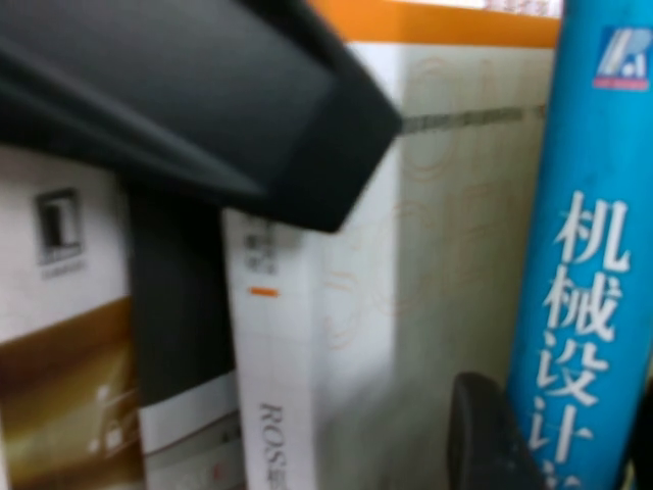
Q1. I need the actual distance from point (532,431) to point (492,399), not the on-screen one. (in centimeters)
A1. 1.5 centimeters

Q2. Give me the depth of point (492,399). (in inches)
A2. 4.0 inches

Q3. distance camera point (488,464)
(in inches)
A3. 3.2 inches

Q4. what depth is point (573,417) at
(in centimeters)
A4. 10.6 centimeters

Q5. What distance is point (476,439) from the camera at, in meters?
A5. 0.088 meters

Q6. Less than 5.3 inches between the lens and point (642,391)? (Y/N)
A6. Y

